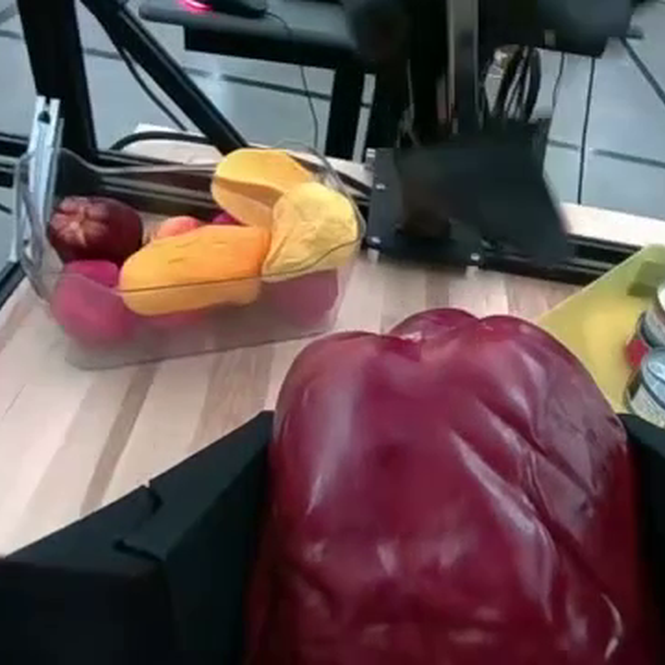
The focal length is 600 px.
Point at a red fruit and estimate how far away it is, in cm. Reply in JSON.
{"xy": [96, 224], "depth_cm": 47.2}
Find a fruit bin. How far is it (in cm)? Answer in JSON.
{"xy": [128, 324], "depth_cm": 45.6}
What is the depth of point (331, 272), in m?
0.50
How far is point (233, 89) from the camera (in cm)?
275.7
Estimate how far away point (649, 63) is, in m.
4.26
